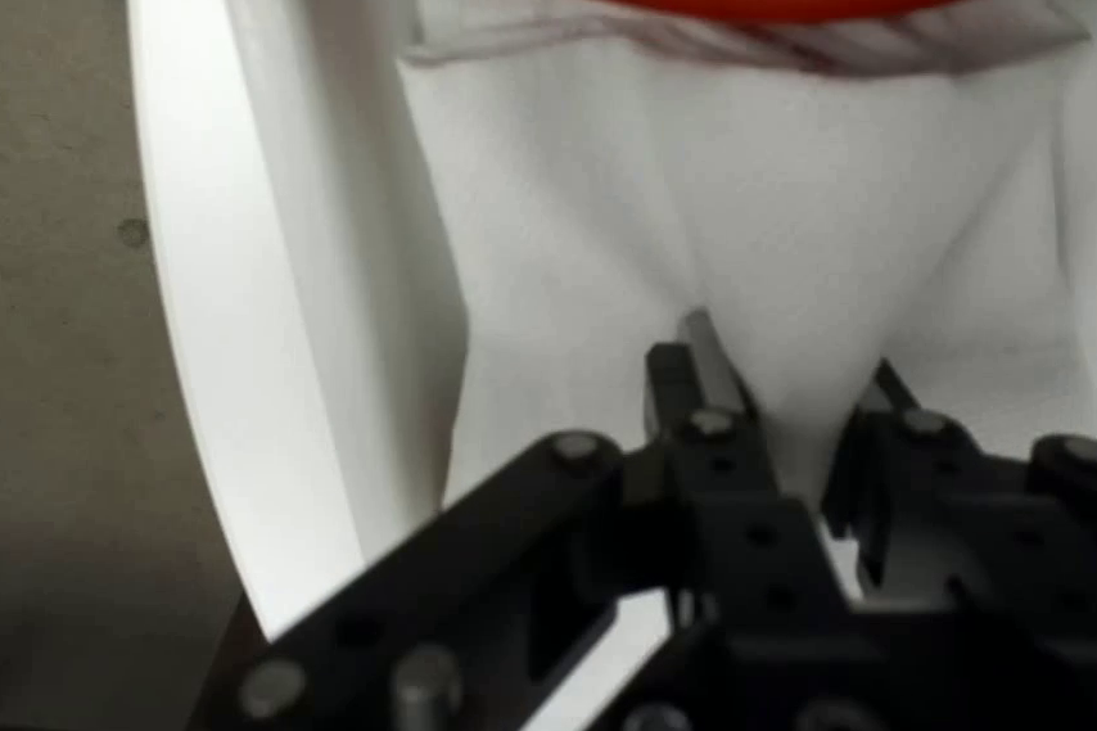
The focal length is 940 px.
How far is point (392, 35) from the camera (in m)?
0.176
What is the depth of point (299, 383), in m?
0.219
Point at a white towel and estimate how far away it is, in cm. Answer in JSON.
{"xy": [784, 176], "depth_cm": 14.0}
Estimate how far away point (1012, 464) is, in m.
0.129
